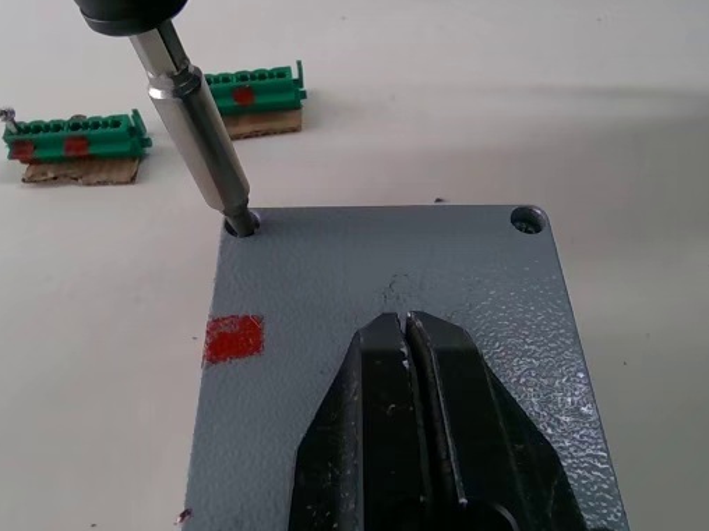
[request] Which is nearer to the camera, would you say: point [341, 223] or point [39, 463]?
[reply] point [341, 223]
[request] Give the range difference of point [230, 109] relative to the lid located at [323, 289]. Report lengths in m. Number only.
[reply] 0.103
[request] Is point [77, 356] nearer the camera than point [497, 329] is? Return a boolean.
[reply] False
[request] Checking: how far is point [678, 280] from my camera right now in m? Number only.
[reply] 0.182
[request] Estimate how far from the lens point [515, 229] is. Report lengths in m. Number only.
[reply] 0.119
[request] Kindly provide the distance between point [77, 356] and the lid located at [323, 289]. Report lengths in m. Number only.
[reply] 0.095
